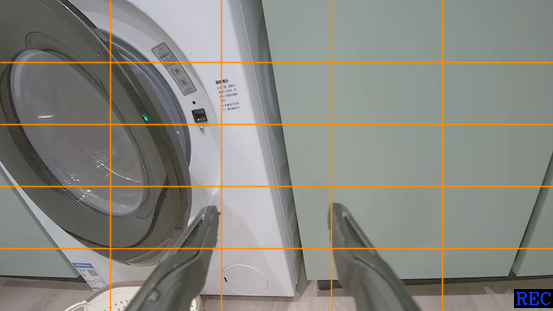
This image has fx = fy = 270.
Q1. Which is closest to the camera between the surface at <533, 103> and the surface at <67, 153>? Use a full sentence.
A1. Out of the surface at <533, 103> and the surface at <67, 153>, closest to the camera is the surface at <533, 103>.

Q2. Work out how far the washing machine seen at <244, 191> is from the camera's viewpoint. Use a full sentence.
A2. The estimated depth of the washing machine seen at <244, 191> from the camera is 49.8 cm.

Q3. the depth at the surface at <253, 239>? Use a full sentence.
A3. The surface at <253, 239> has a depth from the camera of 55.3 cm.

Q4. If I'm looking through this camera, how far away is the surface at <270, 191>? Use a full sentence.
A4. The range from the camera to the surface at <270, 191> is 49.4 cm.

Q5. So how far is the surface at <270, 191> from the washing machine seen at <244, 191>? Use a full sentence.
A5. The segment joining the surface at <270, 191> and the washing machine seen at <244, 191> has a length of 4.9 cm.

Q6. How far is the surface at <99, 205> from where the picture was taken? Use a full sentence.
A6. Measured from the camera, the surface at <99, 205> is 55.4 cm away.

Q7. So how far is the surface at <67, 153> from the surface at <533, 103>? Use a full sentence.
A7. The actual distance between the surface at <67, 153> and the surface at <533, 103> is close to 81.0 cm.

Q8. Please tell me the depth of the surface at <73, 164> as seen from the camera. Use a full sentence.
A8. The surface at <73, 164> sits 54.6 cm from the camera.

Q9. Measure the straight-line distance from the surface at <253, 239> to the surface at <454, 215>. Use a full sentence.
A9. The straight-line distance between the surface at <253, 239> and the surface at <454, 215> is 37.8 cm.

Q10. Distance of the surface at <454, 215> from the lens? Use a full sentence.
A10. Measured from the camera, the surface at <454, 215> is 47.9 cm away.

